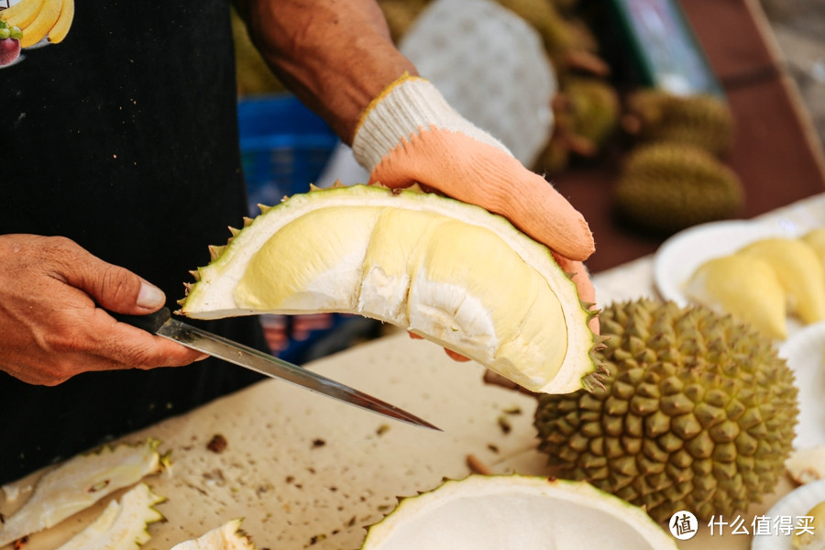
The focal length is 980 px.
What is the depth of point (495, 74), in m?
1.538
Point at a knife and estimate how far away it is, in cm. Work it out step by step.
Location: (261, 362)
Endpoints: (110, 313), (437, 428)
Span in pixels = √((437 − 110)² + (428 − 313)²) = 347 px
True span ≈ 25.2 cm
Depth = focal length × true span ÷ span in pixels = 980 × 25.2 ÷ 347 = 71.2 cm
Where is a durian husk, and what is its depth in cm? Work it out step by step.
Location: (408, 280)
Endpoints: (214, 247), (591, 317)
Span in pixels = √((591 − 214)² + (317 − 247)²) = 383 px
True span ≈ 27.0 cm
Depth = focal length × true span ÷ span in pixels = 980 × 27.0 ÷ 383 = 69.1 cm
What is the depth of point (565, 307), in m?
0.707
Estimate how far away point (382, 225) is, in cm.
69.4
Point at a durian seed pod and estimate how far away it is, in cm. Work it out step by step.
Location: (676, 412)
Endpoints: (535, 423), (796, 403)
Span in pixels = √((796 − 535)² + (423 − 403)²) = 262 px
True span ≈ 20.4 cm
Depth = focal length × true span ÷ span in pixels = 980 × 20.4 ÷ 262 = 76.3 cm
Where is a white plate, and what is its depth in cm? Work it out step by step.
Location: (705, 249)
Endpoints: (654, 275), (787, 220)
Span in pixels = √((787 − 654)² + (275 − 220)²) = 144 px
True span ≈ 16.6 cm
Depth = focal length × true span ÷ span in pixels = 980 × 16.6 ÷ 144 = 113.0 cm
